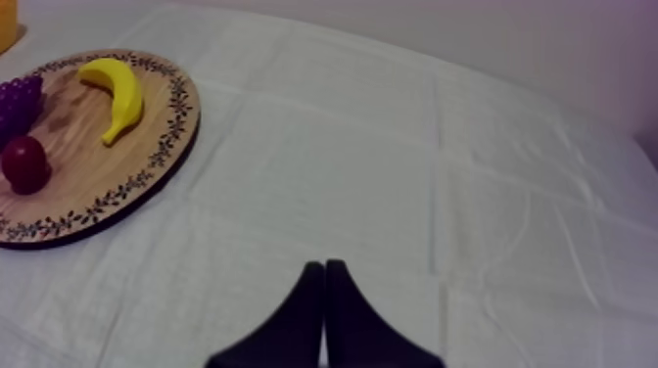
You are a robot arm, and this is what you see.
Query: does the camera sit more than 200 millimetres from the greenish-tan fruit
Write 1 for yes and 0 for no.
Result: Not in view
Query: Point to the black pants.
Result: No black pants visible
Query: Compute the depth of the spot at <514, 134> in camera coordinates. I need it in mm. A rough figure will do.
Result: 514
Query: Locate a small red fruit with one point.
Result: <25, 163>
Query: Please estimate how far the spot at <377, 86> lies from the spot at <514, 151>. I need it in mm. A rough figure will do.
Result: 208
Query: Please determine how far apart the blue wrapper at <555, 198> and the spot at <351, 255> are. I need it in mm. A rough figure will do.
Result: Blue wrapper not found
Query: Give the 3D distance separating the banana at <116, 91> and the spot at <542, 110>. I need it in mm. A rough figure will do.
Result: 639
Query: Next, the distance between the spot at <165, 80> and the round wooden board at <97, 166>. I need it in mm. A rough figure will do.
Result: 142
